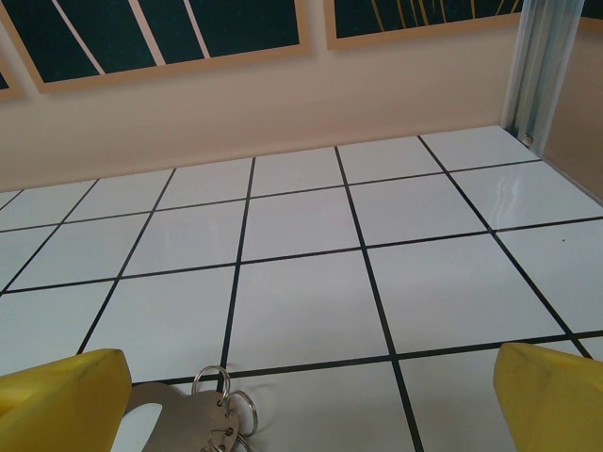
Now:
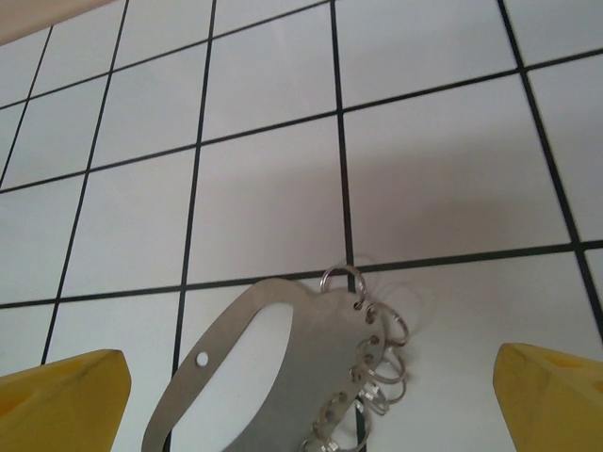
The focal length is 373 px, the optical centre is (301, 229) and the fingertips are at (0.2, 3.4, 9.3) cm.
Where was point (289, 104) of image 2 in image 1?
[202, 256]
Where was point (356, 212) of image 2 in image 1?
[235, 331]
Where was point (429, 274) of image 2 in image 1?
[285, 378]
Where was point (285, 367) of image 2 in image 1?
out of view
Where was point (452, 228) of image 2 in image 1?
[307, 344]
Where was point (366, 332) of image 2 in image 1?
[223, 425]
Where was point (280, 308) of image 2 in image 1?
[151, 407]
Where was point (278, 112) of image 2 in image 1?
[192, 260]
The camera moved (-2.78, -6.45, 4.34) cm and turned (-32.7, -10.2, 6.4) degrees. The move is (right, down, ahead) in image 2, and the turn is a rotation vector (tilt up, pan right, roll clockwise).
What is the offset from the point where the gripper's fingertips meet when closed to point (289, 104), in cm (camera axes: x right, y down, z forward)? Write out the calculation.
Same point in image 1: (202, 256)
Lens distortion: small
With the camera's turn undone = (202, 256) rotated by (32.7, 10.2, -6.4) degrees = (255, 38)
Shift in y = 38 − 104 = -66 px
Pixels from centre = 38 − 229 = -191 px
Depth = (focal length × move down − pixels from centre × move ahead) / shift = (373 × (-6.45) − (-191) × 4.34) / (-66) = (-2405.85 − (-828.94)) / (-66) = -1576.91 / (-66) = 23.9 cm
Right of the camera = (x − centre x) × depth / focal length = (289 − 301) × 23.9 / 373 = -0.8 cm
Down from the camera = (y − centre y) × depth / focal length = (104 − 229) × 23.9 / 373 = -8.0 cm
From the fingertips = (right, down, depth) − fingertips = (-0.8, -8.0, 23.9) − (0.2, 3.4, 9.3) = (-1.0, -11.4, 14.6) cm
Is that point where the fingertips would close? no
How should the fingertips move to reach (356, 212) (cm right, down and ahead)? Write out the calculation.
Same point in image 1: (235, 331)
Lens distortion: small
With the camera's turn undone = (235, 331) rotated by (32.7, 10.2, -6.4) degrees = (303, 115)
Shift in y = 115 − 212 = -97 px
Pixels from centre = 115 − 229 = -114 px
Depth = (focal length × move down − pixels from centre × move ahead) / shift = (373 × (-6.45) − (-114) × 4.34) / (-97) = (-2405.85 − (-494.76)) / (-97) = -1911.09 / (-97) = 19.7 cm
Right of the camera = (x − centre x) × depth / focal length = (356 − 301) × 19.7 / 373 = 2.9 cm
Down from the camera = (y − centre y) × depth / focal length = (212 − 229) × 19.7 / 373 = -0.9 cm
From the fingertips = (right, down, depth) − fingertips = (2.9, -0.9, 19.7) − (0.2, 3.4, 9.3) = (2.7, -4.3, 10.4) cm
Is that point where the fingertips would close? no
